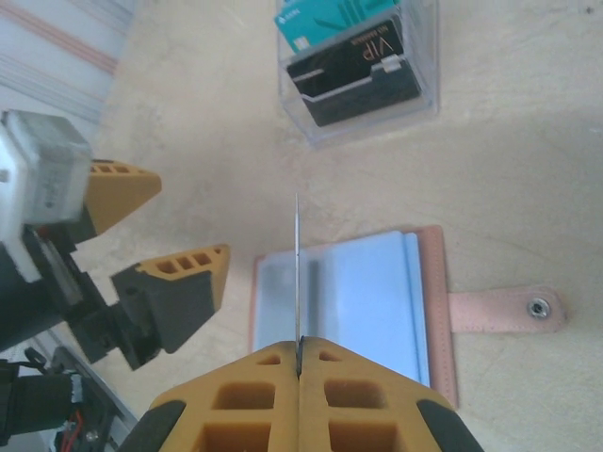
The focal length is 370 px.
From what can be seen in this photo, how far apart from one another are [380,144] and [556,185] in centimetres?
11.4

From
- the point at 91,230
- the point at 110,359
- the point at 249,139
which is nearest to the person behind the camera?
the point at 91,230

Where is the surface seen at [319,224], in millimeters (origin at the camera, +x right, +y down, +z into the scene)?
(16, 1, 288)

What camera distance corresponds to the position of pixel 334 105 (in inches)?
10.72

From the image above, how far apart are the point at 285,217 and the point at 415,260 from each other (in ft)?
0.42

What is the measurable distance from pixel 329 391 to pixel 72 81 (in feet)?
2.69

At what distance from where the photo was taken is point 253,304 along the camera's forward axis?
313 mm

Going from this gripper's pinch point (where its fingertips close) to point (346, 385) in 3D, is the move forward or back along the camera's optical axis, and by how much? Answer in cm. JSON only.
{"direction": "back", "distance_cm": 2.2}

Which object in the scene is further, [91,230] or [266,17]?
[266,17]

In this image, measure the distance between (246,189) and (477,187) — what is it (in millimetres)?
209

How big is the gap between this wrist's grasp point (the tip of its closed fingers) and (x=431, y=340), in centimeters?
14.2

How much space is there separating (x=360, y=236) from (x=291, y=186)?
85mm

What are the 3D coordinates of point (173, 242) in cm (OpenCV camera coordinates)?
(-14.1, 2.1, 41.6)

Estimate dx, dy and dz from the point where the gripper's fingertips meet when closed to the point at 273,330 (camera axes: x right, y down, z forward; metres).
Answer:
(-0.020, 0.047, 0.189)

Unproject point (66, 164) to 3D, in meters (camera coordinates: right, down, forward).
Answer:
(-0.105, -0.027, 0.167)

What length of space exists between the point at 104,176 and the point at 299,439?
26.0 cm

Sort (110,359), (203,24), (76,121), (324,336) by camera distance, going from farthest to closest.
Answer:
(76,121) → (203,24) → (110,359) → (324,336)

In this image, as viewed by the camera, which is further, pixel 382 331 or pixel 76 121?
pixel 76 121

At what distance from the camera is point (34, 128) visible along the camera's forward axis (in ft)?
0.54

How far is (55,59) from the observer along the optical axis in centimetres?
67.3

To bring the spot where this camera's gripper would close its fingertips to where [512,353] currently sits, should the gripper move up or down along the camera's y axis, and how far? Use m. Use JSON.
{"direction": "down", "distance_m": 0.032}

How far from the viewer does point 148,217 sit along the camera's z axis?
47.0 cm

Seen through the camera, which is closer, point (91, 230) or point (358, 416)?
point (358, 416)

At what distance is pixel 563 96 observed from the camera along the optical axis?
0.20 m

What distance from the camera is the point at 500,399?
185 millimetres

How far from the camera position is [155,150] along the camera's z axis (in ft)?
1.64

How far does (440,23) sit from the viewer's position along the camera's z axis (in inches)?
10.28
